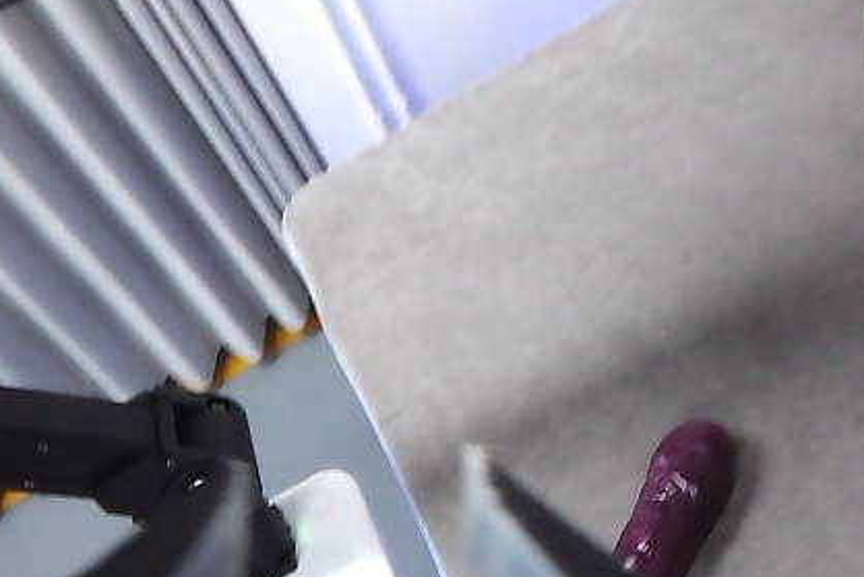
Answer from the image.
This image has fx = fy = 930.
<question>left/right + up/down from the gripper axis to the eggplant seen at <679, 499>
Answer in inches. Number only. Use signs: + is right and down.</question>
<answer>[7, 8]</answer>
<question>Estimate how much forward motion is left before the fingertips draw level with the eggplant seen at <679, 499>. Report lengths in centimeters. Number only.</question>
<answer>32</answer>
